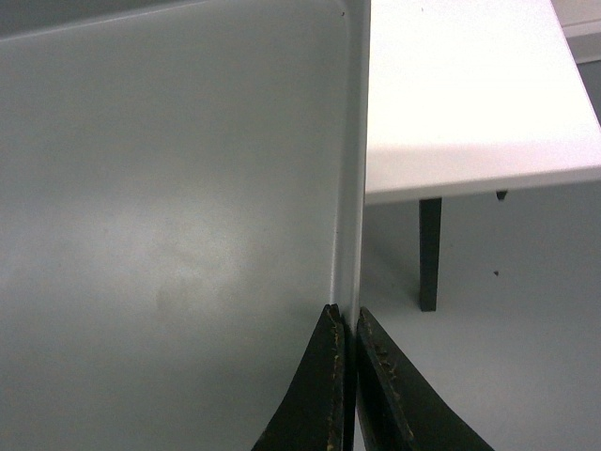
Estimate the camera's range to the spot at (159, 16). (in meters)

Around 0.163 meters.

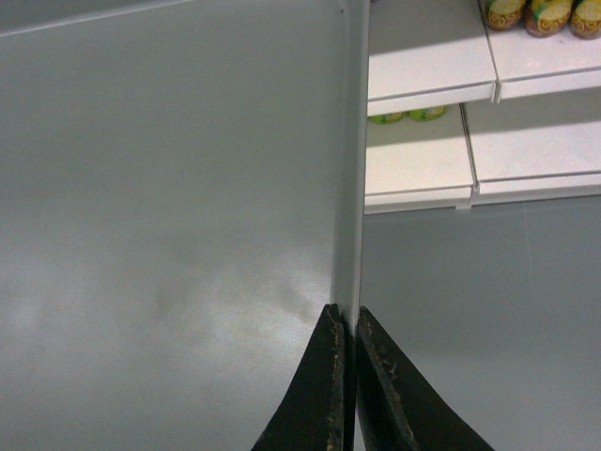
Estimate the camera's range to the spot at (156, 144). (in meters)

Around 0.140 meters.

